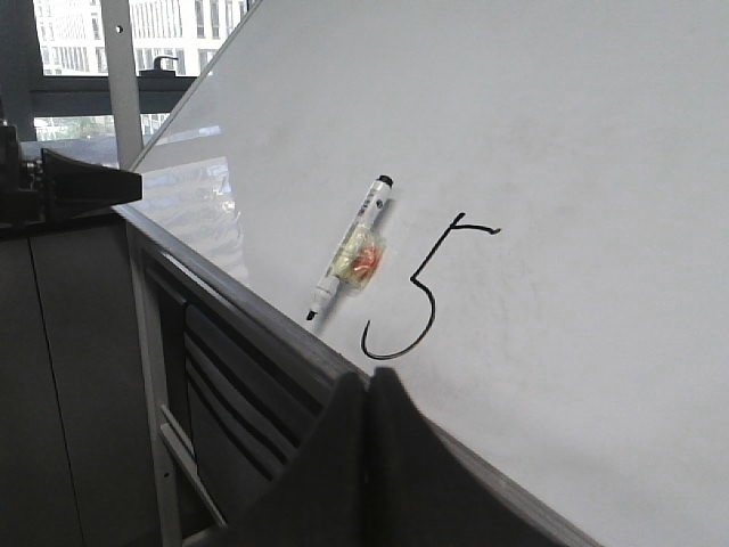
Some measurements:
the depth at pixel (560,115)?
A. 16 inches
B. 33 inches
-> A. 16 inches
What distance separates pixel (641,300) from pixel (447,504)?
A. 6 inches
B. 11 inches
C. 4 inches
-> B. 11 inches
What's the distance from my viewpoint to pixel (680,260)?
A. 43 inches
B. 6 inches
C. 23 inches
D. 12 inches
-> D. 12 inches
